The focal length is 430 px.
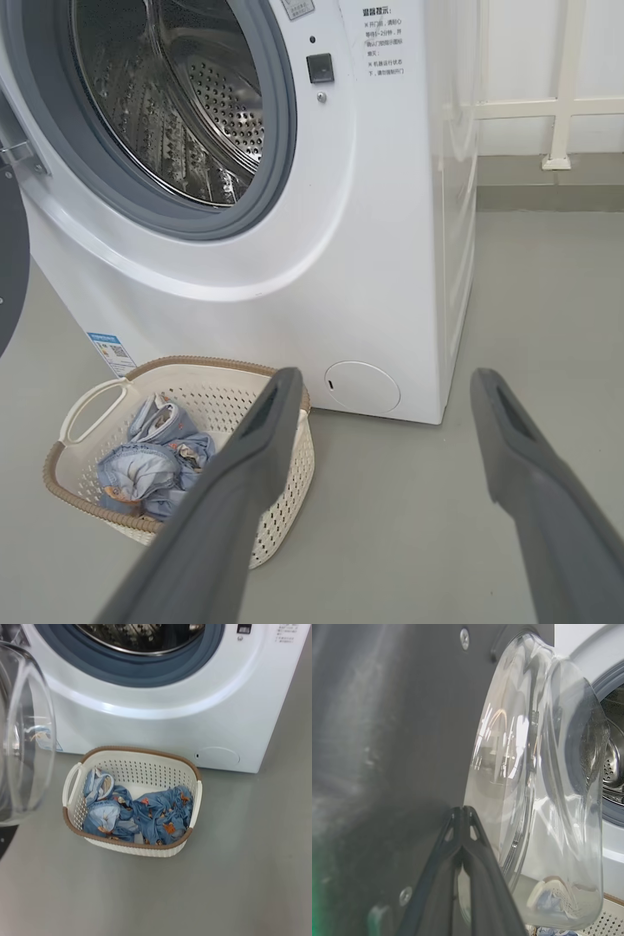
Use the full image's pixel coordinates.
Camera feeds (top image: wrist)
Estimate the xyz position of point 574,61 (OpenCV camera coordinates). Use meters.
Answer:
(0.593, -0.575, 0.899)

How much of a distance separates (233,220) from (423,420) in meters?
0.352

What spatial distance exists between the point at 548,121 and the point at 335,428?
1003 mm

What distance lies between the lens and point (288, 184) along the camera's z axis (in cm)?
44.5

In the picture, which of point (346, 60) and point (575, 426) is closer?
point (346, 60)

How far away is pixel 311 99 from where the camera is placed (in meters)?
0.378

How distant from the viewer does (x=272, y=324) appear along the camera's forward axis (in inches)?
22.04

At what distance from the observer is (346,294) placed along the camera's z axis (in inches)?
18.93

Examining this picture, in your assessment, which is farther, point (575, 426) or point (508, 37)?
point (508, 37)

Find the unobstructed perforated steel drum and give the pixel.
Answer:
(182,102)

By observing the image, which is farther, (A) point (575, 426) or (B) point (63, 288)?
(B) point (63, 288)

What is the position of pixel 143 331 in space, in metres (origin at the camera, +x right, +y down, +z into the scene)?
(-0.250, 0.029, 0.679)

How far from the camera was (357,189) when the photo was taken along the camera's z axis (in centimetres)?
39.6

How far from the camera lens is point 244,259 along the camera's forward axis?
532 mm

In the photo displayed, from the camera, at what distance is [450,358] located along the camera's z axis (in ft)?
1.821

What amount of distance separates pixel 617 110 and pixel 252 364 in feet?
3.377

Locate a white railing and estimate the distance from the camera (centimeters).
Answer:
[573,102], 95.1 centimeters

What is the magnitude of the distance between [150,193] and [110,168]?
52mm

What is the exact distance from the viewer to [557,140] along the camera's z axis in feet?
3.342
